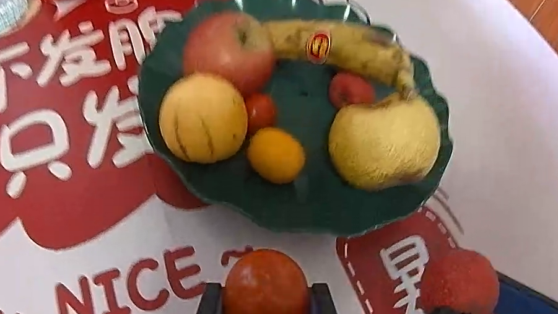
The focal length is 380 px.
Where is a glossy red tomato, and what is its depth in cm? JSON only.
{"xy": [267, 293], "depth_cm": 11.1}
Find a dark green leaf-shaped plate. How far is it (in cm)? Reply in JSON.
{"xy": [318, 200], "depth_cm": 24.1}
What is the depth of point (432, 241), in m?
0.253
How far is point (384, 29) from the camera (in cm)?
31.5
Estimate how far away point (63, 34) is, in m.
0.297
